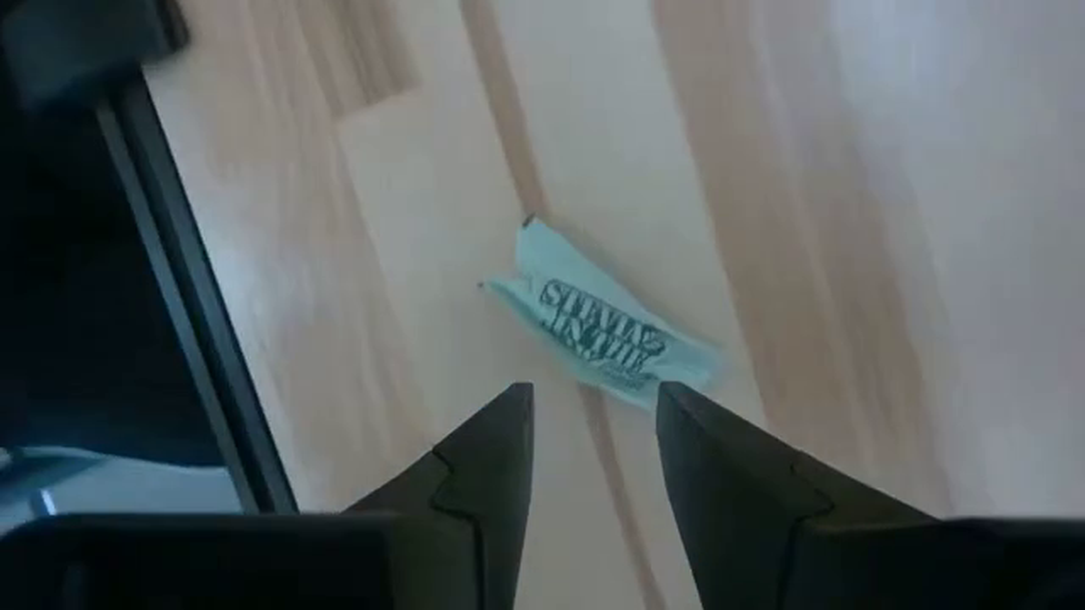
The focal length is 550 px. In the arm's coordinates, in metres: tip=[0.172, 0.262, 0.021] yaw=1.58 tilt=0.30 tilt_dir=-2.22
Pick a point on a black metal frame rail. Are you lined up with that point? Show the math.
Black metal frame rail: at (187, 322)
Going straight down, the gripper lands at: (618, 359)
Error right in the picture ≈ -0.134 m
Error up in the picture ≈ 0.003 m
Picture right, in the arm's axes = (cos(yaw), sin(yaw)) = (cos(1.58), sin(1.58)) = (-0.009, 1.000)
Picture up, in the arm's axes = (-sin(yaw), cos(yaw)) = (-1.000, -0.009)
Move = error right × picture right + error up × picture up = -0.134 × (-0.009, 1.000) + 0.003 × (-1.000, -0.009) = (-0.002, -0.134) m
New position = tip + move = (0.172, 0.262) + (-0.002, -0.134) = (0.170, 0.128) m
Length of the move = √((-0.002)² + (-0.134)²) = 0.134 m
Lined up (within 0.02 m)? 0.134 ≥ 0.02, so no
